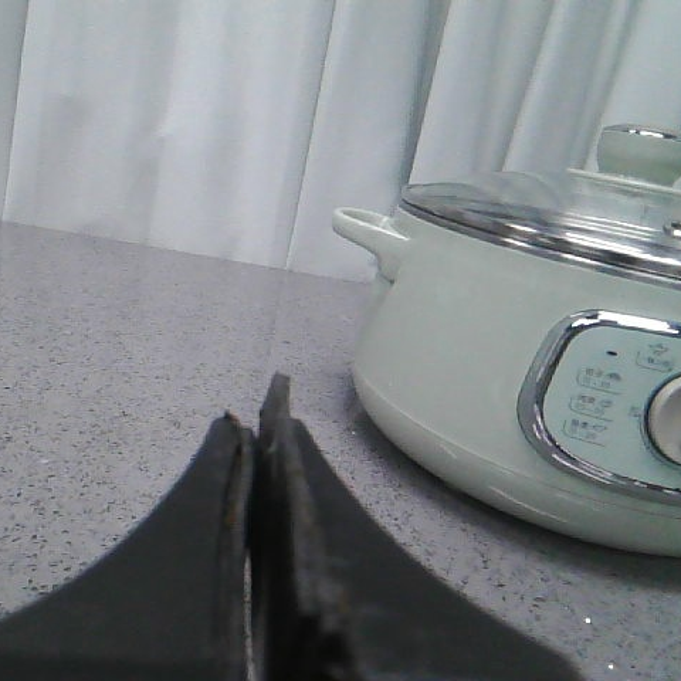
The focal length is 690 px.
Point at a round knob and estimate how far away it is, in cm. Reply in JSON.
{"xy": [647, 153], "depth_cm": 35.9}
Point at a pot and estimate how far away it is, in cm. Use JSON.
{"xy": [549, 383], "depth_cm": 29.4}
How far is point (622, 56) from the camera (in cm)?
73.0
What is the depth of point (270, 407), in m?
0.141
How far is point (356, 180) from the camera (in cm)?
76.3
